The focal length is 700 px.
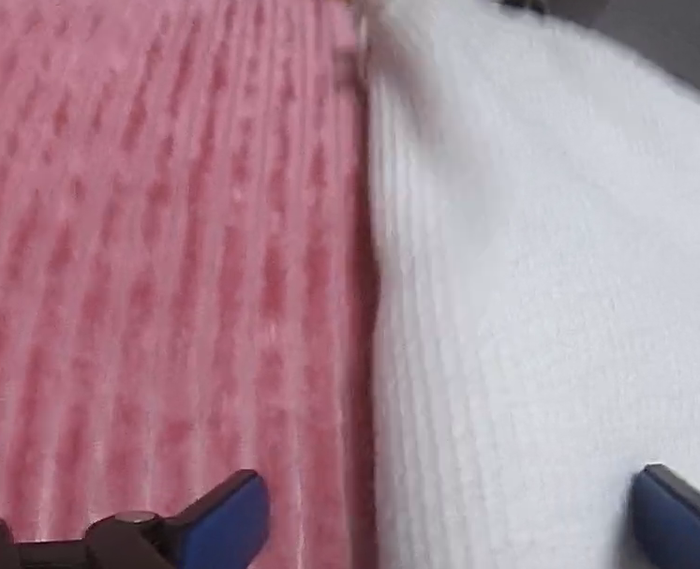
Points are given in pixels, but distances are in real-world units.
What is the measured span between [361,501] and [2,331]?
0.105 m

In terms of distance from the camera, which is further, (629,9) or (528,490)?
(629,9)

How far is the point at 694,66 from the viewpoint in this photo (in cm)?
114.2

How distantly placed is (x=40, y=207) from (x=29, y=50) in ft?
0.258

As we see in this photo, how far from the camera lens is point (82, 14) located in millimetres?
254

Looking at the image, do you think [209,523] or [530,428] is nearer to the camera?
[209,523]

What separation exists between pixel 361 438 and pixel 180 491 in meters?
0.051

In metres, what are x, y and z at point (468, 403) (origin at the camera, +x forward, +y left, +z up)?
(0.147, -0.025, -0.025)

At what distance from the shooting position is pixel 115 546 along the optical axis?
0.301 feet

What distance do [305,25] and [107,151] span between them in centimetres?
12.0

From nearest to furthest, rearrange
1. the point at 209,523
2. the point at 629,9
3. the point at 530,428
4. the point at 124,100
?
the point at 209,523 → the point at 530,428 → the point at 124,100 → the point at 629,9

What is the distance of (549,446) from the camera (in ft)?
0.467

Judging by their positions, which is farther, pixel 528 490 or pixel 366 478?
pixel 366 478

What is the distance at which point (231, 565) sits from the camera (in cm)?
12.4

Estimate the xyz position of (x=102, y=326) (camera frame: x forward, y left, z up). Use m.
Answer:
(0.182, 0.067, -0.011)

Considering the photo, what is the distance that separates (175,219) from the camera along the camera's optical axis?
21.0 cm

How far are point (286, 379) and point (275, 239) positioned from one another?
48 millimetres

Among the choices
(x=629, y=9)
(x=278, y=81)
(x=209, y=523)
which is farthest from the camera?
(x=629, y=9)

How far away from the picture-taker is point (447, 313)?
162 millimetres

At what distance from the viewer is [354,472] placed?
177mm

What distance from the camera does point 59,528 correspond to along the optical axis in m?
0.147

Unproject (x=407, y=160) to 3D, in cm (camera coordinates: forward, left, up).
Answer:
(19.8, -1.6, 3.5)

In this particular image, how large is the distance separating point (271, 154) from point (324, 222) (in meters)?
0.033
